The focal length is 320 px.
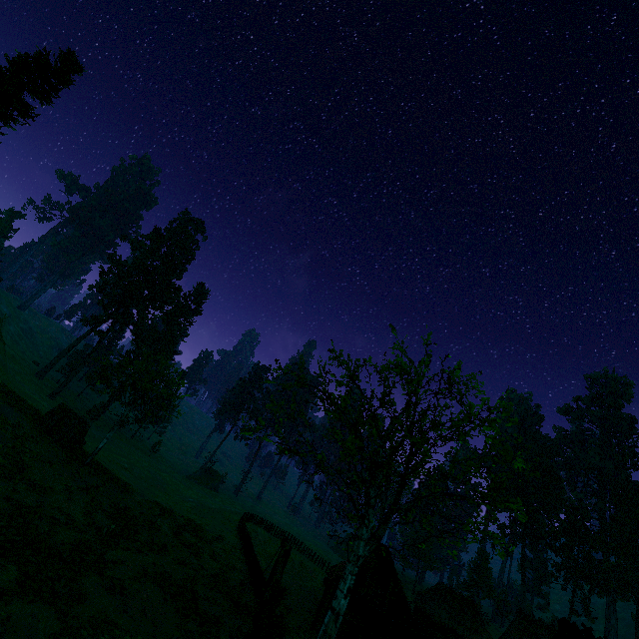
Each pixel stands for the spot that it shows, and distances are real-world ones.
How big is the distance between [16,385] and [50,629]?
2988 cm

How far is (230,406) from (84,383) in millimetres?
36007

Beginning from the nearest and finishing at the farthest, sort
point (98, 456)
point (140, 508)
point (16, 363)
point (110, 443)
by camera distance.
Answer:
point (140, 508) < point (98, 456) < point (110, 443) < point (16, 363)

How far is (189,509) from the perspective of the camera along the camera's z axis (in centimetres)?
3719

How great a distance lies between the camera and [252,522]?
42062 mm

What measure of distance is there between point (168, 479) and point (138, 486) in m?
14.5

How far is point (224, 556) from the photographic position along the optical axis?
2689cm

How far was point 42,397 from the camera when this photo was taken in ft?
130

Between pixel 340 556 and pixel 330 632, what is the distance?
68414mm

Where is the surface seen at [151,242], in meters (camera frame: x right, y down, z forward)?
(-33.80, -15.55, 64.19)

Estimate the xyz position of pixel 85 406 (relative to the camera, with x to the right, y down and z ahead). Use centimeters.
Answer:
(-4521, 1687, 6169)

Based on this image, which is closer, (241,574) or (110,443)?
(241,574)

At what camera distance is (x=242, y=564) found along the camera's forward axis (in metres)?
28.0

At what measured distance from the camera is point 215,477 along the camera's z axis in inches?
2584

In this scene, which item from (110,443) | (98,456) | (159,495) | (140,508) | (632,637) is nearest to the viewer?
(140,508)

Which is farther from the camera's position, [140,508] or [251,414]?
[251,414]

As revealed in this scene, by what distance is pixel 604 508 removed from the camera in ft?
216

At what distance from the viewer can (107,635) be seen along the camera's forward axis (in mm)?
11438

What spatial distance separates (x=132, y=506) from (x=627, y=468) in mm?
92446

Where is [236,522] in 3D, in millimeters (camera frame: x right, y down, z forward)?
(-10119, 24662, 38781)

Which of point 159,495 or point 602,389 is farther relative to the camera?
point 602,389

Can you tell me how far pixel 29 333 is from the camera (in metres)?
75.7

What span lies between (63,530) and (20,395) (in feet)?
66.4
